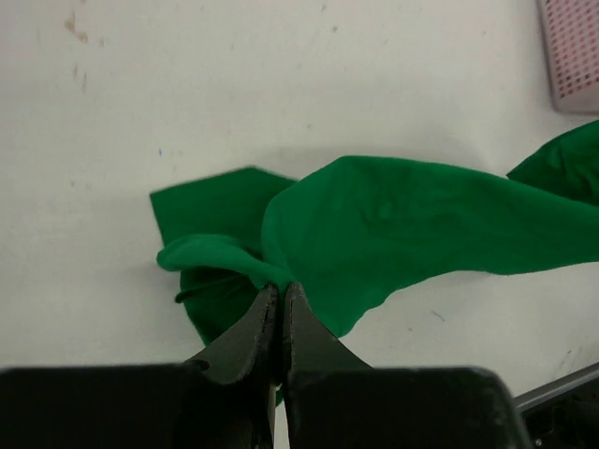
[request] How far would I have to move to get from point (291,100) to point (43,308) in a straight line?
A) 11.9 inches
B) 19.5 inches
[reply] A
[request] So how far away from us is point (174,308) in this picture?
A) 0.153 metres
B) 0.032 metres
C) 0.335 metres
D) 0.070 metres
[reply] C
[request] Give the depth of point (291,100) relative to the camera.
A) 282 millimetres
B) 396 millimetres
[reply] B
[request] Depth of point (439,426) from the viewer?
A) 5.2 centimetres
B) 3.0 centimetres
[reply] B
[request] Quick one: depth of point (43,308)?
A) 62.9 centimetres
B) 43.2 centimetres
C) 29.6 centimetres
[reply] C
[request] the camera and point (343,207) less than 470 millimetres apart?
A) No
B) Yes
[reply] B
